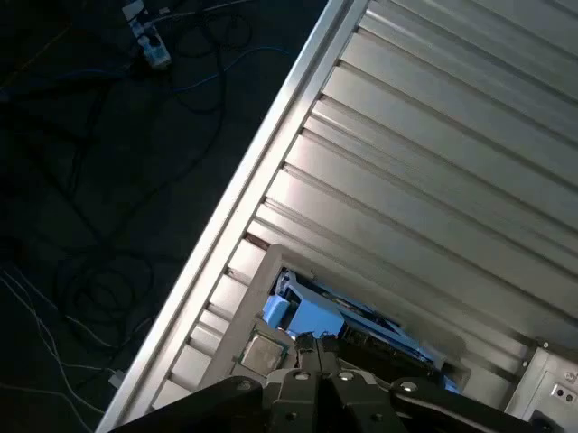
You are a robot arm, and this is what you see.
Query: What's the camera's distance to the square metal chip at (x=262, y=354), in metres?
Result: Around 0.335 m
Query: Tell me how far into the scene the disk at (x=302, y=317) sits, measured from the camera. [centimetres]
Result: Around 19.7 cm
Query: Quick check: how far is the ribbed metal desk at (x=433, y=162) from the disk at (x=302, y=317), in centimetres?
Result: Around 23.8 cm
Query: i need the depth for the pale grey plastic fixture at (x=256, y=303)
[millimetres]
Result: Around 347 mm
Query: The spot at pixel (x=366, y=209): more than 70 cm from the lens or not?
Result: Nope
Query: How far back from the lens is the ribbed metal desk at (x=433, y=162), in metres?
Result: Around 0.356 m
